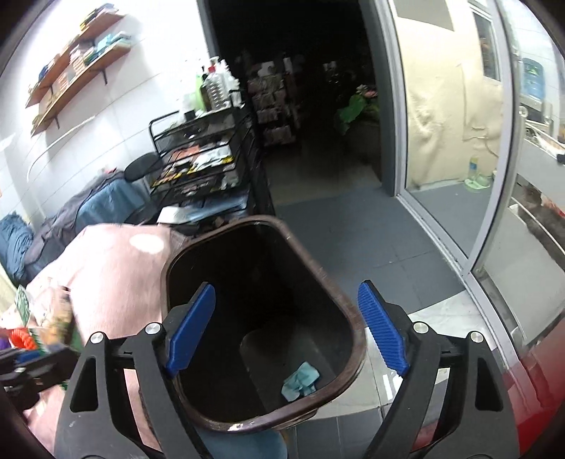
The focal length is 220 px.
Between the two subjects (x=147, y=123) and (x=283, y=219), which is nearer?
(x=147, y=123)

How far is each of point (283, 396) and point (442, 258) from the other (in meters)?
1.02

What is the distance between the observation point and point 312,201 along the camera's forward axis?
1663mm

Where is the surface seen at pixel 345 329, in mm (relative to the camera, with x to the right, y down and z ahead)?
(62, 106, 206)

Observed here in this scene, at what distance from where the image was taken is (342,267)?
1.06 metres

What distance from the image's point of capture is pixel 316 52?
89.67 inches

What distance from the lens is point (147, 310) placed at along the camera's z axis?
226 mm

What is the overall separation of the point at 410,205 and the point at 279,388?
134.7 cm

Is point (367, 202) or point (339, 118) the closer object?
point (367, 202)

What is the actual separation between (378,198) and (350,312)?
1459 mm

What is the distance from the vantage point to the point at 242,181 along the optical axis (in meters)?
0.67

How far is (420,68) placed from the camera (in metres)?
0.87

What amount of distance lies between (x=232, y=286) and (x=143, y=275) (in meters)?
0.18

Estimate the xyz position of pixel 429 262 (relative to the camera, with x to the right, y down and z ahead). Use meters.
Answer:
(0.731, 0.175, 0.934)

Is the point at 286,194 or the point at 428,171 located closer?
the point at 428,171

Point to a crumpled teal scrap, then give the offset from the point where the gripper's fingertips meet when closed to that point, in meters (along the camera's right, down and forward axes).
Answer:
(299, 380), offset (0.027, 0.282, 0.244)

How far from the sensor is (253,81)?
8.315 feet

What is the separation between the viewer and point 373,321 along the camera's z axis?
9.0 cm
